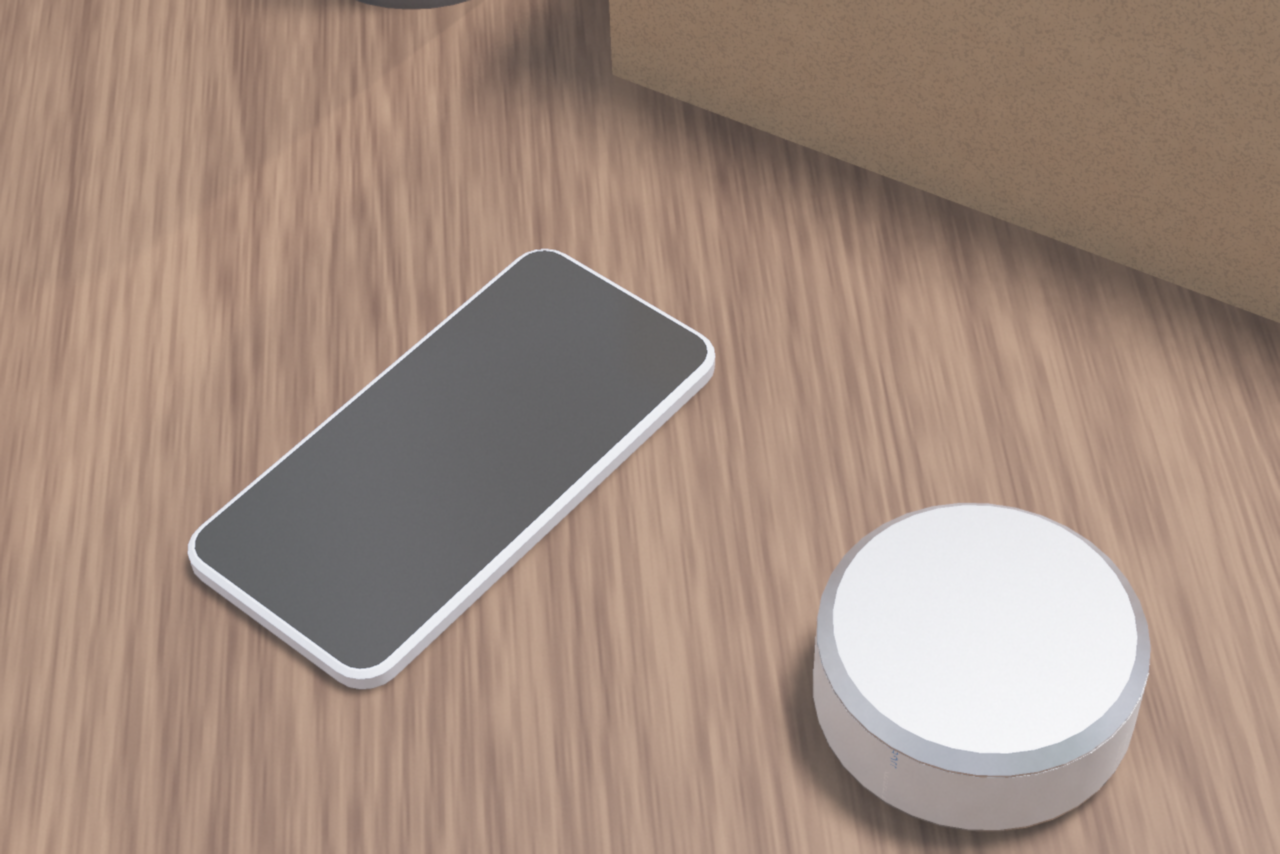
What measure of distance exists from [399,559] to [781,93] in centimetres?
21.1

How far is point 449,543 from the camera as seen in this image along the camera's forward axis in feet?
2.084

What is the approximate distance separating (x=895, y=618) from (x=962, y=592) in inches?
0.77

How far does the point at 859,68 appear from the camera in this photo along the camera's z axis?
2.331 feet

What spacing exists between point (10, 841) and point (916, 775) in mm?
233

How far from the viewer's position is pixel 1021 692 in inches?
22.34

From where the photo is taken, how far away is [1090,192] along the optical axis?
0.696 m

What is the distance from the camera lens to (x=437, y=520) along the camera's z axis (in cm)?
64.1

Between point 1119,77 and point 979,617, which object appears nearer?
point 979,617

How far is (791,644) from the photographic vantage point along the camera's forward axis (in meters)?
0.621

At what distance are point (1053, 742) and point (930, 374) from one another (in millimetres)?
156

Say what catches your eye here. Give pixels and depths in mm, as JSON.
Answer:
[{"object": "can", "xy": [979, 666], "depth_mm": 573}]

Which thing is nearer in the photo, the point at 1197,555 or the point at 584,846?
the point at 584,846

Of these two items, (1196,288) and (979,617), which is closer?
(979,617)

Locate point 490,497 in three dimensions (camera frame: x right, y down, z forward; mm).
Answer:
(-42, 20, 646)

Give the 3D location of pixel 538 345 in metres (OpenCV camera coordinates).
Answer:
(-0.030, -0.024, 0.683)

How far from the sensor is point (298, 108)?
76.6 cm

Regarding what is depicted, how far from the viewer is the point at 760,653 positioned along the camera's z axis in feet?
2.031
